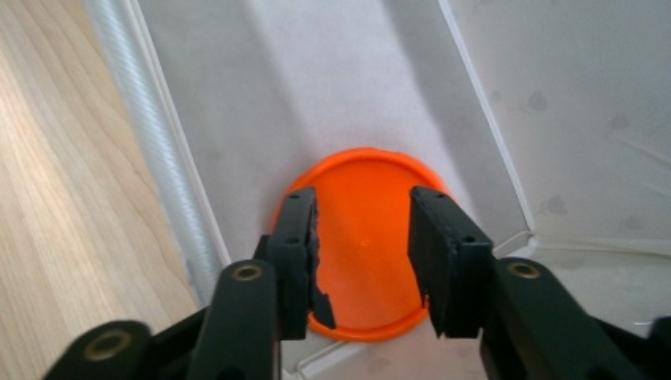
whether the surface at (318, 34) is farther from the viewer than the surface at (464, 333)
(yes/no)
Yes.
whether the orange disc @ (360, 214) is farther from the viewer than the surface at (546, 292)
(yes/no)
Yes.
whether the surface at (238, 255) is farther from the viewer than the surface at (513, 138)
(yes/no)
No.
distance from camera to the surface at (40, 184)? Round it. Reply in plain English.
In this image, the depth of the surface at (40, 184) is roughly 23 cm.
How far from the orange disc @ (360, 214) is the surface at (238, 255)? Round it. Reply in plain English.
As the crow flies, the surface at (238, 255) to the orange disc @ (360, 214) is 10 cm.
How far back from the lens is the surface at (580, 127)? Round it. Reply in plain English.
In camera coordinates, the surface at (580, 127) has a depth of 26 cm.
